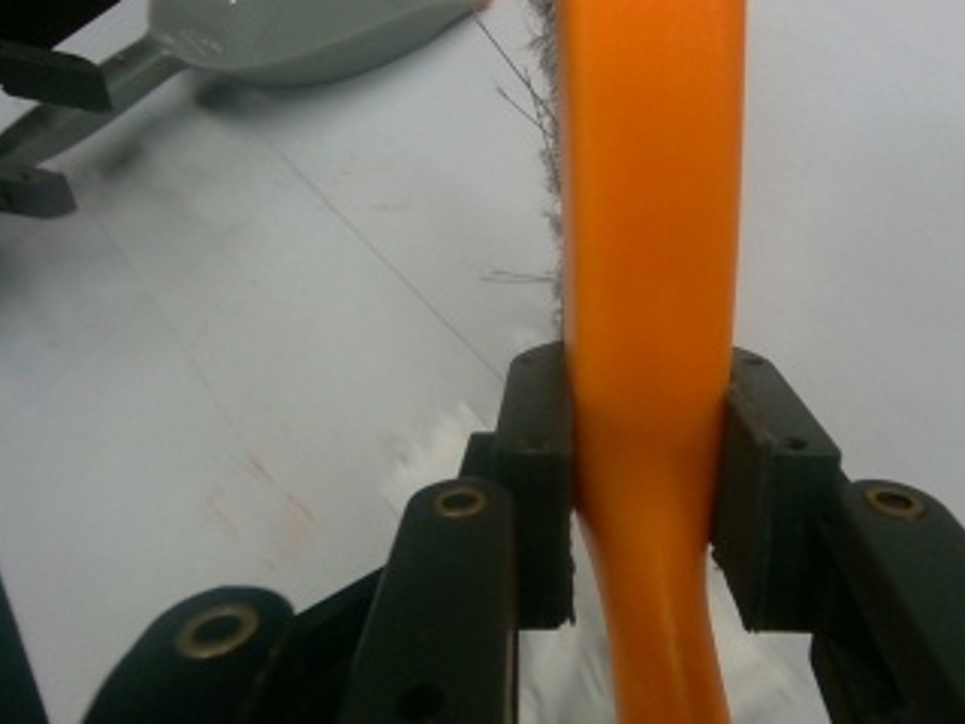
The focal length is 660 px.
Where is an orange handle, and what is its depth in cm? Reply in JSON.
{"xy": [652, 52], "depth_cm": 7.8}
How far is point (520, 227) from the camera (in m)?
0.276
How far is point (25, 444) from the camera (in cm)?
28.9
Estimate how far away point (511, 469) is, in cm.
7.6
